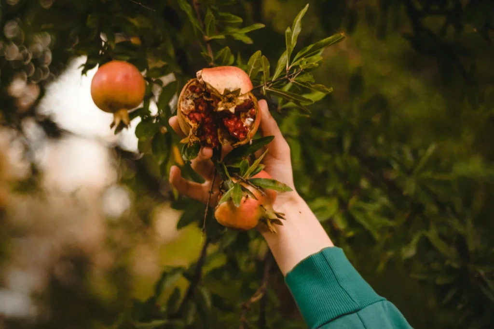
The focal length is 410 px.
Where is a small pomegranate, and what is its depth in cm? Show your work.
Pixel: (219, 107)
Edges: (182, 140), (251, 83)
Span in the image = √((251 − 182)² + (140 − 83)²) = 89 px
Actual span ≈ 9.0 cm
Distance = focal length × actual span / span in the image = 410 × 9.0 / 89 = 41.5 cm
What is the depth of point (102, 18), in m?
0.499
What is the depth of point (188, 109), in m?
0.414
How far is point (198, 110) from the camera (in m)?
0.415
